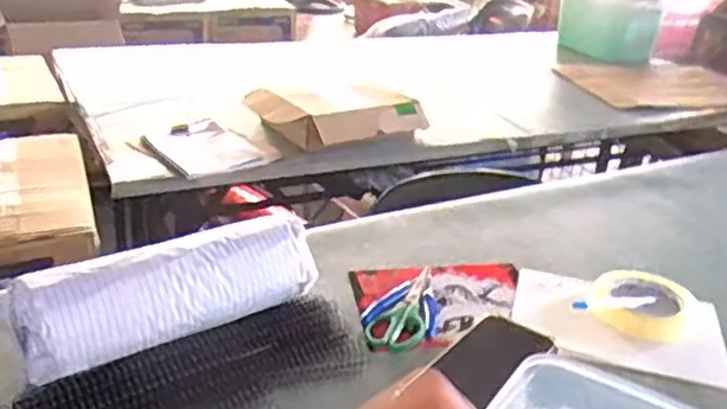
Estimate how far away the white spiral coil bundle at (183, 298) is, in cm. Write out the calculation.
Opposite edges: (16, 336), (307, 237)
Real size ≈ 28.0 cm
Size in the image = √((307 - 16)² + (336 - 237)²) = 307 px
Focal length ≈ 720 px
Distance from the camera = focal length × real size / size in the image = 720 × 28.0 / 307 = 65.7 cm
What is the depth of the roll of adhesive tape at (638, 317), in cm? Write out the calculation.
Opposite edges: (589, 288), (691, 320)
Real size ≈ 11.4 cm
Size in the image = √((691 - 589)² + (320 - 288)²) = 107 px
Distance from the camera = focal length × real size / size in the image = 720 × 11.4 / 107 = 76.7 cm
